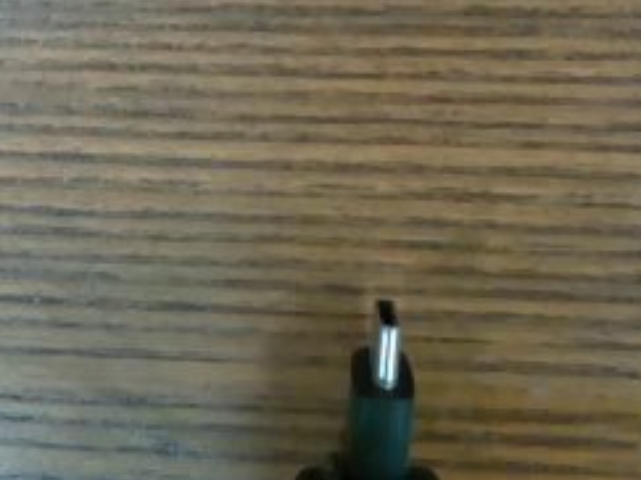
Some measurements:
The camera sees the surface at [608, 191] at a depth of 8.9 centimeters.
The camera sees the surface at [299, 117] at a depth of 9.2 centimeters.
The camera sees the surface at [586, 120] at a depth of 8.8 centimeters.
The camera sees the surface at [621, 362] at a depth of 9.3 centimeters.
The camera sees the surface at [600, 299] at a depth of 9.2 centimeters.
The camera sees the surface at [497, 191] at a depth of 9.1 centimeters.
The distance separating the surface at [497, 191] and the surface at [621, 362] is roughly 2.4 centimeters.
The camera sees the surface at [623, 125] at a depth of 8.7 centimeters.
